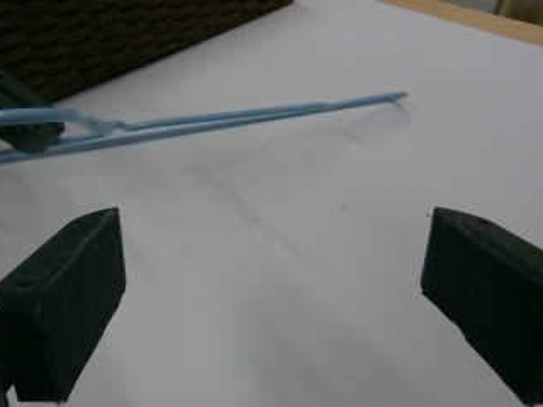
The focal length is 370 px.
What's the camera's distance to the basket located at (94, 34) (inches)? The basket located at (94, 34) lies at roughly 12.1in from the camera.
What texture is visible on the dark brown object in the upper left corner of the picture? The dark brown object has a woven texture.
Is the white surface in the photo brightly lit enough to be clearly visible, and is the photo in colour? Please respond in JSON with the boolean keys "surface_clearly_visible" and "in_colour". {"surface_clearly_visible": true, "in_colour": true}
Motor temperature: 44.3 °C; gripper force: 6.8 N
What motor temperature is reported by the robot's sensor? The reported motor temperature is 44.3 °C.
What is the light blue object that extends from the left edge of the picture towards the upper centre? A plastic hanger
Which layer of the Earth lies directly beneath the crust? The mantle
